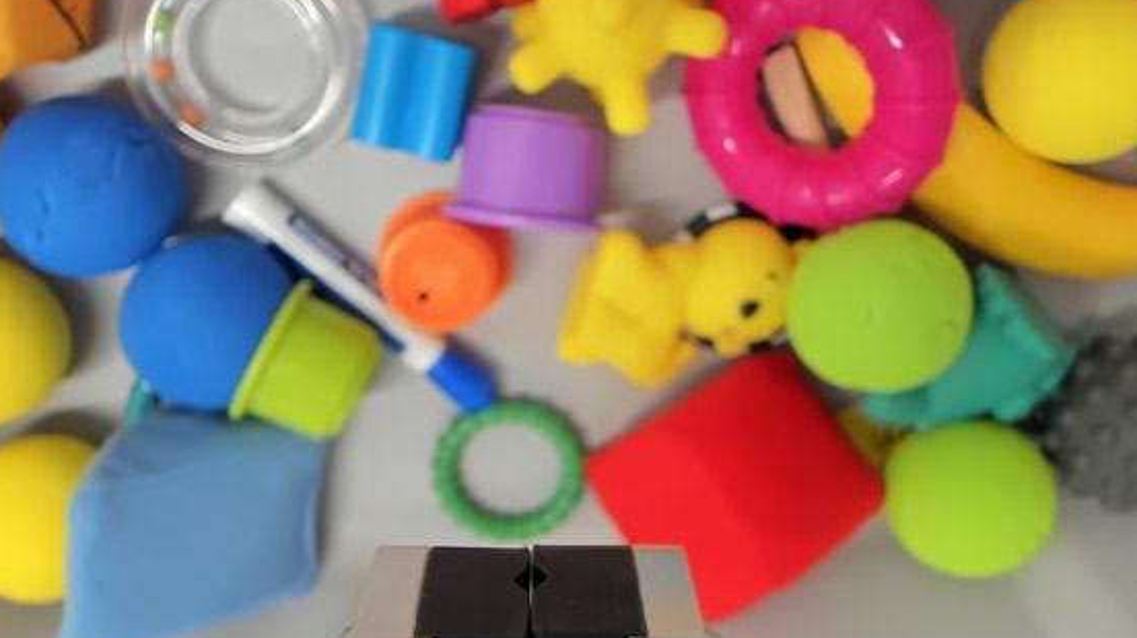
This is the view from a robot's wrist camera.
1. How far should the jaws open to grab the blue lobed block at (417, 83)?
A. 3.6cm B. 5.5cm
A
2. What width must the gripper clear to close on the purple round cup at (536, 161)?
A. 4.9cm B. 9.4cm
A
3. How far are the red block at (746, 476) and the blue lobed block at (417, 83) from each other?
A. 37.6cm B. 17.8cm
B
